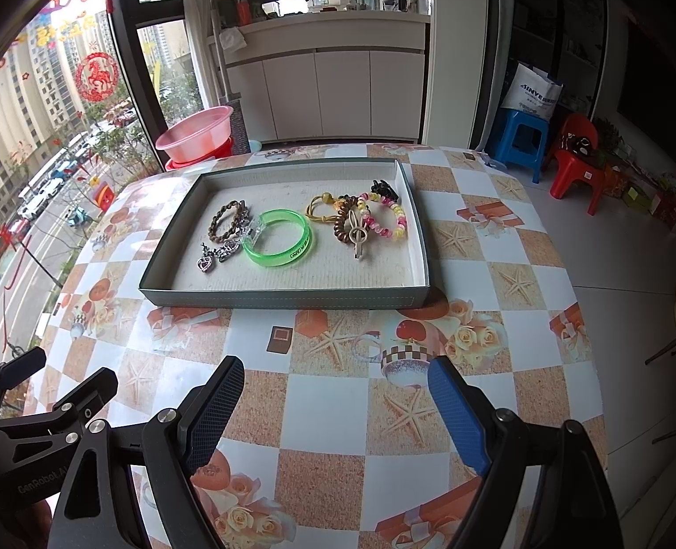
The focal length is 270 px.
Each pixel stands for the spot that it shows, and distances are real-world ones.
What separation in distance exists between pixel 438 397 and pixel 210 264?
0.26 metres

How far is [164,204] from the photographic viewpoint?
1.235 ft

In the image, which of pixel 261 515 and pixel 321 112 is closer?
pixel 261 515

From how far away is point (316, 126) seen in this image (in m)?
1.46

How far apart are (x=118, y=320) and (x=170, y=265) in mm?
99

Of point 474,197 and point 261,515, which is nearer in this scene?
point 261,515

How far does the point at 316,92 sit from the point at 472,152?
1.22m

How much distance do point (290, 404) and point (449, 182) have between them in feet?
1.15

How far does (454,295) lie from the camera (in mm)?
246

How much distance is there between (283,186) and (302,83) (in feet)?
4.17

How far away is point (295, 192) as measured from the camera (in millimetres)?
351

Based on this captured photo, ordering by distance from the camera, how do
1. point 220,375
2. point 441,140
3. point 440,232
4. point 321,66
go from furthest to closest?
point 441,140 > point 321,66 > point 440,232 > point 220,375

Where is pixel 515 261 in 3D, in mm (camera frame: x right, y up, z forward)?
(206, 17, 267)

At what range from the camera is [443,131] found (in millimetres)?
1255

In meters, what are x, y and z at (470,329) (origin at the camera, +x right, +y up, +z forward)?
(0.121, -0.049, 0.224)

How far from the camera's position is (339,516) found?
138 mm

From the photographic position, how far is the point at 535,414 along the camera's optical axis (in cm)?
16.6

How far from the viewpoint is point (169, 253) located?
11.27 inches

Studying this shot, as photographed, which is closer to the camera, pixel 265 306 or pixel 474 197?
pixel 265 306

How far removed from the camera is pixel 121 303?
0.26 meters

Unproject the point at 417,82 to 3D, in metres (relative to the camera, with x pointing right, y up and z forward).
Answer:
(0.427, 1.042, 1.150)

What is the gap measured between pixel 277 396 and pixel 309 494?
0.09m

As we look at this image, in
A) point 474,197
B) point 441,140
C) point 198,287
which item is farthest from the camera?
point 441,140
